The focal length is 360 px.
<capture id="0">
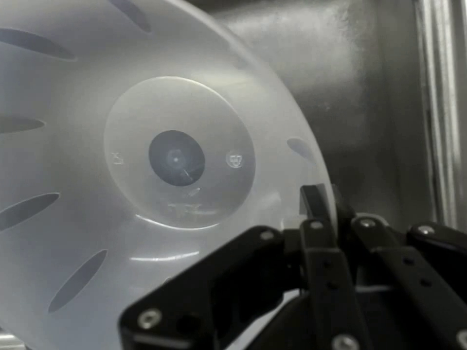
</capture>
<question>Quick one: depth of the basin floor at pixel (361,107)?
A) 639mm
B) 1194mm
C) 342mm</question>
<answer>C</answer>
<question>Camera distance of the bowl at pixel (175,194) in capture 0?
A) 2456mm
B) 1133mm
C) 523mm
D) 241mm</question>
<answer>D</answer>
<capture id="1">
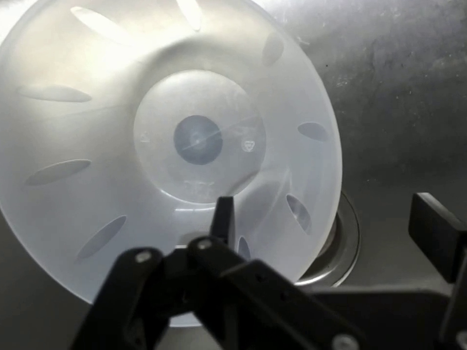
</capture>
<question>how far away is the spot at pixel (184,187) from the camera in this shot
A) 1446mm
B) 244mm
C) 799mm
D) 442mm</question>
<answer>B</answer>
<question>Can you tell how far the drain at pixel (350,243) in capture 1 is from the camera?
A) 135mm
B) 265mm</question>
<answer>B</answer>
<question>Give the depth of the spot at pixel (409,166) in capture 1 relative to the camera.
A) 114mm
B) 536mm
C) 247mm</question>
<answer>C</answer>
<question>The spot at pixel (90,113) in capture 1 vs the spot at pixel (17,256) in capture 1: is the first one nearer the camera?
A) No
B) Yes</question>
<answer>B</answer>
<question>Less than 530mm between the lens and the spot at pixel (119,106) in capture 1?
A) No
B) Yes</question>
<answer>B</answer>
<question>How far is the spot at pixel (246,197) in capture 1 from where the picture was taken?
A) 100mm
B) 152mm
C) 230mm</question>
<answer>C</answer>
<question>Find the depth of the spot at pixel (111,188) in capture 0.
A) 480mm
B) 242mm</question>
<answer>B</answer>
